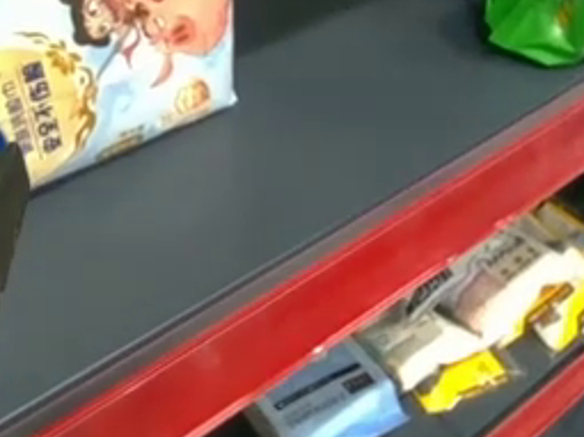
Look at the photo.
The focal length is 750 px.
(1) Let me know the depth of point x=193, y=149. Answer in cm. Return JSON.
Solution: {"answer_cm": 35.2}
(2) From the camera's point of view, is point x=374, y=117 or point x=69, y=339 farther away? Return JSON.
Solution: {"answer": "point x=374, y=117"}
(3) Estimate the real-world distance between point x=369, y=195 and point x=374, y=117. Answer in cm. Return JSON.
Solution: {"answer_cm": 5.7}
